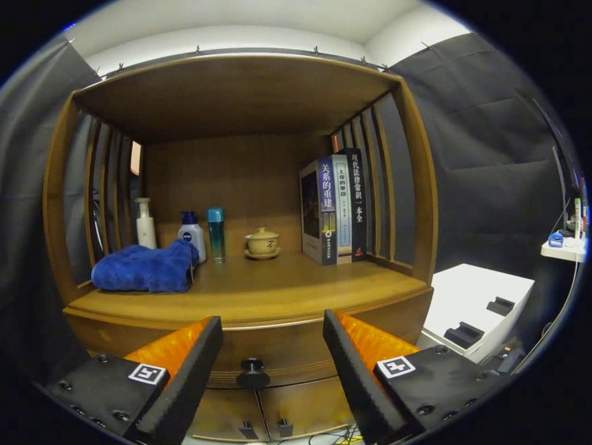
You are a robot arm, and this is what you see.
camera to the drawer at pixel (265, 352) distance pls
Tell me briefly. Approximately 8.3 inches.
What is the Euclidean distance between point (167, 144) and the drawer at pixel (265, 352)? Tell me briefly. Around 25.2 inches.
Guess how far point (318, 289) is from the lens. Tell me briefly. 12.3 inches.
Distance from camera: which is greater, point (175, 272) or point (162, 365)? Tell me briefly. Looks like point (175, 272).
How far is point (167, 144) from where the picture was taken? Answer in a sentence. That's 20.4 inches.
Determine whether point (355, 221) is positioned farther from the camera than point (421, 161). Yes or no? Yes.
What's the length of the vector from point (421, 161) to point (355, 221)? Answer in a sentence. They're about 8.1 inches apart.
